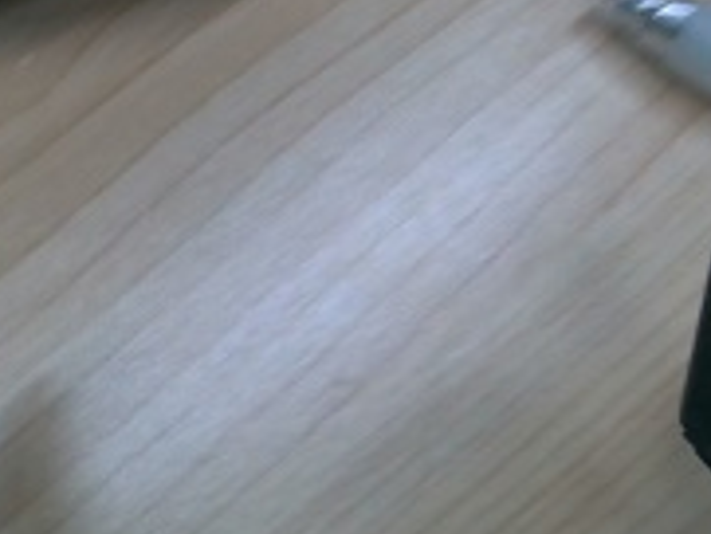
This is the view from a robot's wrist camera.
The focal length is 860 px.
How far back is the surface at (178, 37) relative to the surface at (245, 351), as seen by the camera? Tell me briefly.
=> 0.8 inches more distance.
How much distance lies between the surface at (245, 351) and the surface at (218, 528), point to point? Tell me briefly.
=> 0.9 inches
How far is the surface at (544, 225) from me, looking through this camera? Tell me briefly.
=> Close to 5.0 inches.
Does the camera see the surface at (218, 528) at a greater distance than the surface at (276, 64)? (Y/N)
=> N
Quick one: the surface at (1, 280) or the surface at (657, 84), which is farther out from the camera? Tell me briefly.
=> I'd go with the surface at (657, 84).
